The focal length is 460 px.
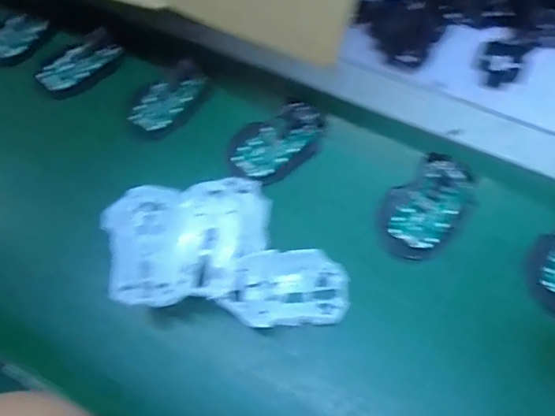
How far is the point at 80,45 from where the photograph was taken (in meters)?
0.57

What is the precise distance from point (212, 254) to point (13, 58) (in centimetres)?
39.4

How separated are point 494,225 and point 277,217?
0.21 meters

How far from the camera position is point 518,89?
52.7cm

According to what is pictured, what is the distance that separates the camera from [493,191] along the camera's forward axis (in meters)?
0.46

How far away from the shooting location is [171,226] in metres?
0.41

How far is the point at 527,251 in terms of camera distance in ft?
1.43

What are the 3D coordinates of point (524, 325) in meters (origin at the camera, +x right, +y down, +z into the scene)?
(0.226, 0.108, 0.420)

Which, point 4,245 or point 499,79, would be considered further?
point 4,245

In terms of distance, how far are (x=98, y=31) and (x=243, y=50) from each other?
0.651 ft

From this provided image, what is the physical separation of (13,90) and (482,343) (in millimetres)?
766

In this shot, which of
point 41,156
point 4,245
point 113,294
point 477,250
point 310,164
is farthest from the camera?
point 4,245

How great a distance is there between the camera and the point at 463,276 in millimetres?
433

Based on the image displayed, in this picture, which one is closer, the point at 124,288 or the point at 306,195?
the point at 124,288

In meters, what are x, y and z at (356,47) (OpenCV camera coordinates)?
(0.092, -0.185, 0.533)

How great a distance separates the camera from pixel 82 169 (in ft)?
3.51

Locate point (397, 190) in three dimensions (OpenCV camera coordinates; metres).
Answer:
(0.123, -0.018, 0.471)

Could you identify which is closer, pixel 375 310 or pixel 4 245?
pixel 375 310

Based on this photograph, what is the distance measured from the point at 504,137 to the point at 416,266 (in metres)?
0.19

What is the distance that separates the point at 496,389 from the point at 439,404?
0.05 meters

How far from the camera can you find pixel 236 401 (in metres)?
0.40

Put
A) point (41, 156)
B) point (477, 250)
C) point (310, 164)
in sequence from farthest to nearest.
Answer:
point (41, 156)
point (310, 164)
point (477, 250)

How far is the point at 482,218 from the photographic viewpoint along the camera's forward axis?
0.45 meters
